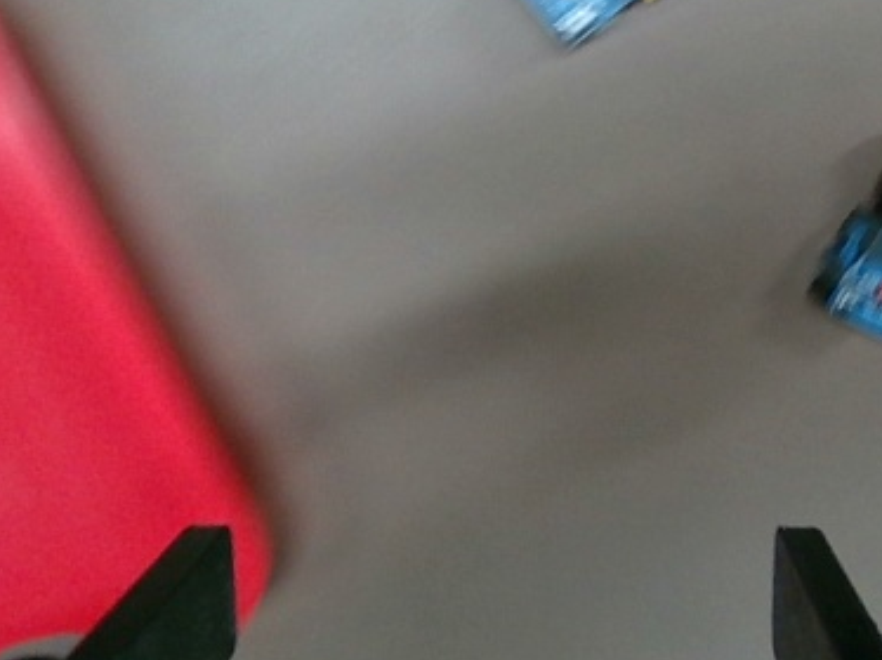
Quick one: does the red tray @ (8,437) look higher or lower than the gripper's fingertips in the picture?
Higher.
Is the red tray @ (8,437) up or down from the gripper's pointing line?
Down.
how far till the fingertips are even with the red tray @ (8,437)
17.2 cm.
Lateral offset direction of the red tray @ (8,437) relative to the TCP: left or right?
Left.
